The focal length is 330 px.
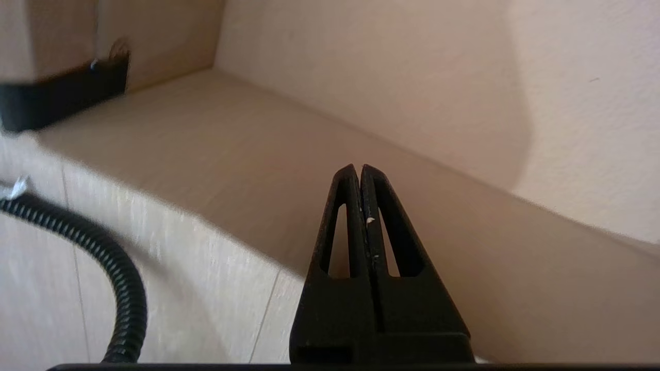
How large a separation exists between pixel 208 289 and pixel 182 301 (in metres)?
0.042

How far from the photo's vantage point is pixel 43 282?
1.143 ft

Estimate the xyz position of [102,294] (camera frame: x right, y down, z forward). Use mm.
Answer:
(-232, 109, 332)

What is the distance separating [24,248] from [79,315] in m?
0.096

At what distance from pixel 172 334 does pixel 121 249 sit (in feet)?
0.426

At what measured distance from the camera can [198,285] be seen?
27.8 centimetres

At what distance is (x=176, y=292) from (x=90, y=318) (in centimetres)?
15.9

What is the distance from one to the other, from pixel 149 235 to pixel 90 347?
25.8cm

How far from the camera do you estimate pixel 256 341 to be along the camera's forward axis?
0.987 feet

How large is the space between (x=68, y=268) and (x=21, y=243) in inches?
2.06

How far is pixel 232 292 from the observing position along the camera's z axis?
0.268 metres

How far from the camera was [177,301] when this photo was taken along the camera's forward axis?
300 mm

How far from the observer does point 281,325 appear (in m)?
0.275

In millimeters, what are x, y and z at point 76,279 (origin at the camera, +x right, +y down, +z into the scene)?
(-258, 93, 330)

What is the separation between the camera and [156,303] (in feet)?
1.024

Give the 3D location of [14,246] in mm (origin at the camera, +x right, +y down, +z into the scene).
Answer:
(-318, 60, 328)

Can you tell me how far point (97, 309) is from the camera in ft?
1.155

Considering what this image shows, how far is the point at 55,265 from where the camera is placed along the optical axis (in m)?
0.325
